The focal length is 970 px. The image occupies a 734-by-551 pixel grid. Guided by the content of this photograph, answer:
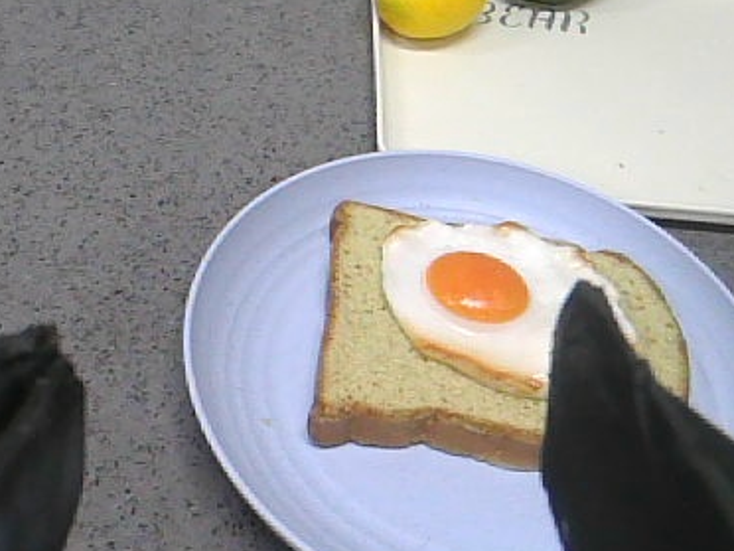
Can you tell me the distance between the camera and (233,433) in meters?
0.34

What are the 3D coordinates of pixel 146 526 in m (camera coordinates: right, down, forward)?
(-0.074, 0.084, 0.334)

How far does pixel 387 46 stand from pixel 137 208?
0.20 metres

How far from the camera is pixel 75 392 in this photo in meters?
0.11

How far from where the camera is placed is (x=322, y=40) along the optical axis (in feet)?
1.85

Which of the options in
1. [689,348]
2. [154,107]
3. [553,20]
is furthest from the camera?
[553,20]

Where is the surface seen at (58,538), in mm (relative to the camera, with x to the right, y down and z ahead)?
(-33, 28, 105)

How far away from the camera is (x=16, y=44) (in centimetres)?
52.0

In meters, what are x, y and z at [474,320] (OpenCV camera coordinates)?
(0.041, 0.017, 0.371)

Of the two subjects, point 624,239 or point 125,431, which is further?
point 624,239

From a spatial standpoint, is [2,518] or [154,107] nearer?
[2,518]

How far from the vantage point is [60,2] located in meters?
0.56

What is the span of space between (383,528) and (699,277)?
0.567ft

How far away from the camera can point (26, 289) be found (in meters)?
0.40

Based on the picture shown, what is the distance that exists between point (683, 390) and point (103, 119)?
0.985ft

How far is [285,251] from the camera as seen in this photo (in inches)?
16.36

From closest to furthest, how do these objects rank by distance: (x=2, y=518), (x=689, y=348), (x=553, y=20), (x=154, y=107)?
(x=2, y=518), (x=689, y=348), (x=154, y=107), (x=553, y=20)

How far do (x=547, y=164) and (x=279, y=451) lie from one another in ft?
0.76

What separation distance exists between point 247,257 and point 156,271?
4.4cm

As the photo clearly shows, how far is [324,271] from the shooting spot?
415 mm

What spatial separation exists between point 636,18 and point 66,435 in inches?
23.44

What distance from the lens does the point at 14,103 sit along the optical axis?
483 millimetres

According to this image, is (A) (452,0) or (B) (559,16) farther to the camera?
(B) (559,16)
